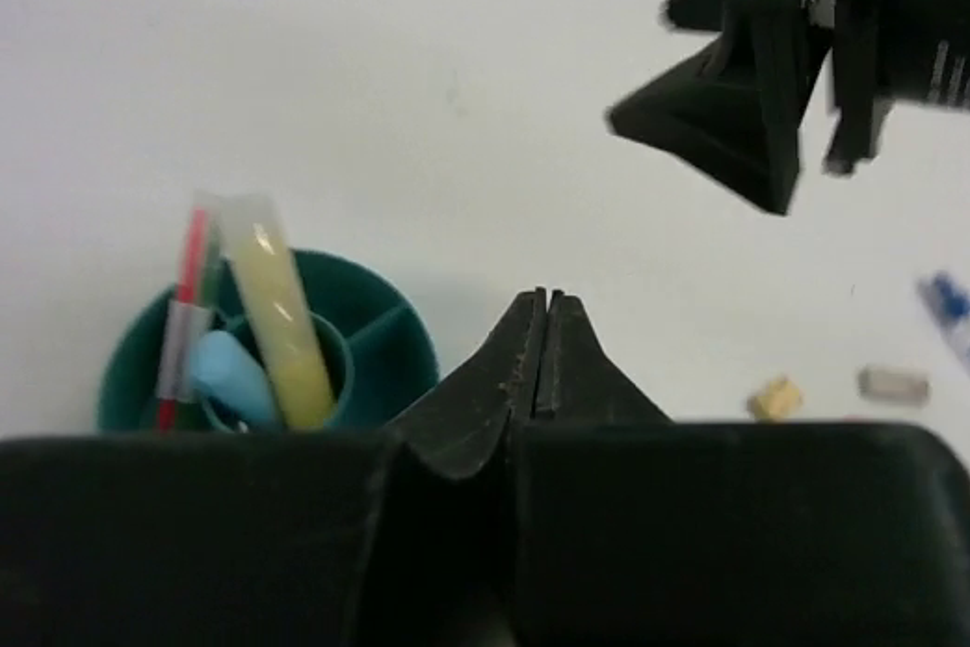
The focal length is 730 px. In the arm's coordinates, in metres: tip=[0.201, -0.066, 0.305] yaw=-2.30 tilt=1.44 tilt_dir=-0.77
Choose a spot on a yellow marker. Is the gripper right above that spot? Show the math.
Yellow marker: pixel (251, 235)
Where the gripper would land: (402, 540)
Offset right in the image ≈ -0.088 m
Offset up in the image ≈ 0.093 m
Image right, in the arm's axes = (cos(yaw), sin(yaw)) = (cos(-2.30), sin(-2.30)) = (-0.666, -0.746)
Image up, in the arm's axes = (-sin(yaw), cos(yaw)) = (0.746, -0.666)
Move = offset right × image right + offset up × image up = -0.088 × (-0.666, -0.746) + 0.093 × (0.746, -0.666) = (0.128, 0.004) m
New position = tip + move = (0.201, -0.066) + (0.128, 0.004) = (0.329, -0.062) m
Distance to move = √(0.128² + 0.004²) = 0.128 m
Lined up (within 0.02 m)? 0.128 ≥ 0.02, so no
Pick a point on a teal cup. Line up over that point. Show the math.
Teal cup: pixel (376, 346)
Where the gripper would land: (402, 540)
Offset right in the image ≈ -0.031 m
Offset up in the image ≈ 0.085 m
Image right, in the arm's axes = (cos(yaw), sin(yaw)) = (cos(-2.30), sin(-2.30)) = (-0.666, -0.746)
Image up, in the arm's axes = (-sin(yaw), cos(yaw)) = (0.746, -0.666)
Move = offset right × image right + offset up × image up = -0.031 × (-0.666, -0.746) + 0.085 × (0.746, -0.666) = (0.084, -0.033) m
New position = tip + move = (0.201, -0.066) + (0.084, -0.033) = (0.285, -0.099) m
Distance to move = √(0.084² + (-0.033)²) = 0.090 m
Lined up before moving (within 0.02 m)? 0.090 ≥ 0.02, so no
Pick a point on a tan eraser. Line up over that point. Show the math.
Tan eraser: pixel (781, 398)
Where the gripper would land: (402, 540)
Offset right in the image ≈ 0.243 m
Offset up in the image ≈ 0.098 m
Image right, in the arm's axes = (cos(yaw), sin(yaw)) = (cos(-2.30), sin(-2.30)) = (-0.666, -0.746)
Image up, in the arm's axes = (-sin(yaw), cos(yaw)) = (0.746, -0.666)
Move = offset right × image right + offset up × image up = 0.243 × (-0.666, -0.746) + 0.098 × (0.746, -0.666) = (-0.089, -0.247) m
New position = tip + move = (0.201, -0.066) + (-0.089, -0.247) = (0.112, -0.313) m
Distance to move = √((-0.089)² + (-0.247)²) = 0.263 m
Lined up before moving (within 0.02 m)? 0.263 ≥ 0.02, so no
